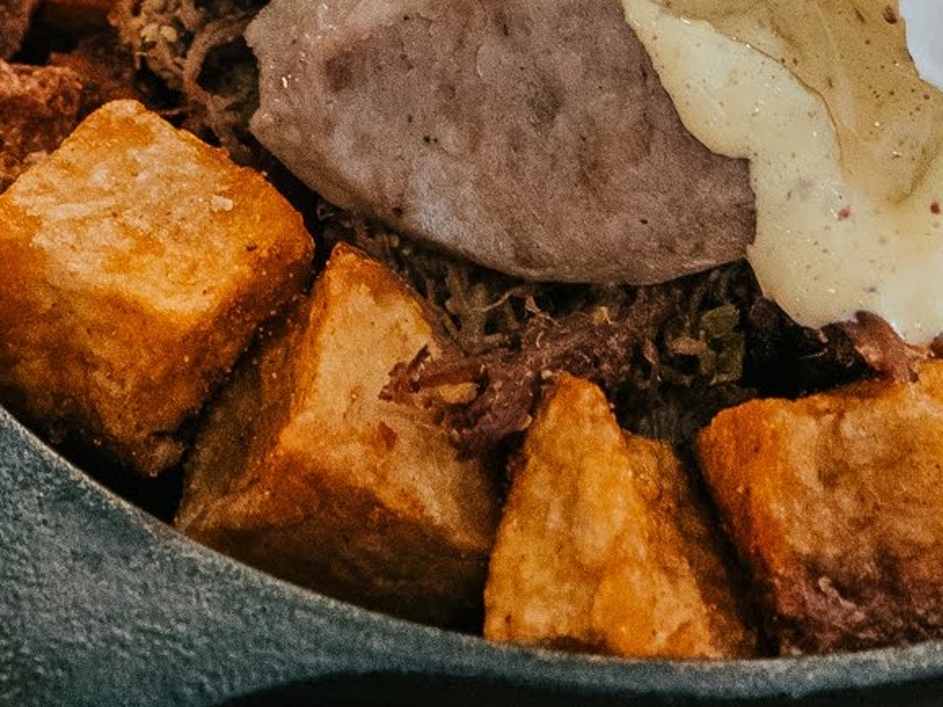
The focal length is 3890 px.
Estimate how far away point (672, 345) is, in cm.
39.2
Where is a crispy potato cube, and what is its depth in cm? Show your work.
Position in the image: (124, 283)
Opposite edges: (5, 402), (242, 168)
Size in the image = √((242 − 5)² + (402 − 168)²) = 333 px
Actual size ≈ 3.3 cm
Distance = focal length × actual size / size in the image = 3890 × 3.3 / 333 = 38.5 cm
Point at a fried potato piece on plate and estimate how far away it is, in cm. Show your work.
Position in the image: (345, 459)
Opposite edges: (292, 307), (398, 614)
Size in the image = √((398 − 292)² + (614 − 307)²) = 325 px
Actual size ≈ 3.2 cm
Distance = focal length × actual size / size in the image = 3890 × 3.2 / 325 = 38.3 cm
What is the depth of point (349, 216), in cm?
40.0
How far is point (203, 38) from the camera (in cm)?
41.1
